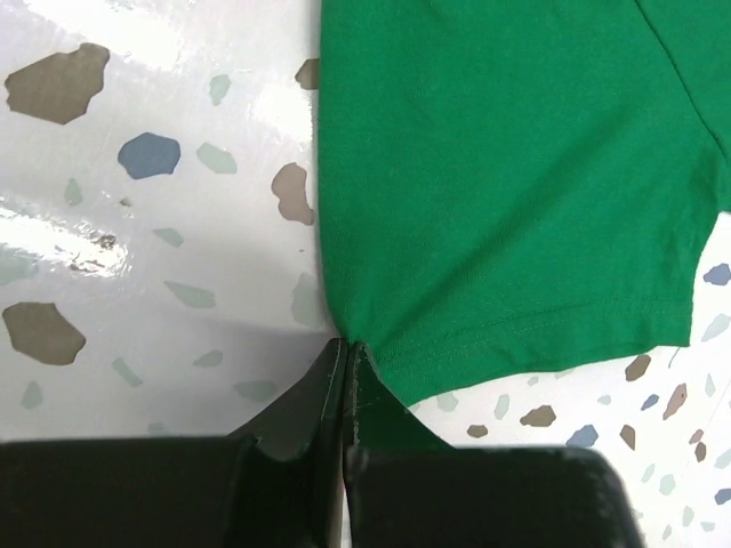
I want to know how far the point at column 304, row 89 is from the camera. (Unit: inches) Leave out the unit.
5.1

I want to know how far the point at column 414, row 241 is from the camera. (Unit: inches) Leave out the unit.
6.0

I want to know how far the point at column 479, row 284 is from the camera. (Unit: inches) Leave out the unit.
6.5

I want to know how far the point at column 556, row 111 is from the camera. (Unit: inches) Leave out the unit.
6.3

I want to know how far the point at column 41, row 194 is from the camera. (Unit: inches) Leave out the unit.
4.5

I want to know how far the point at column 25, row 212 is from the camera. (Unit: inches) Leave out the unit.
4.5

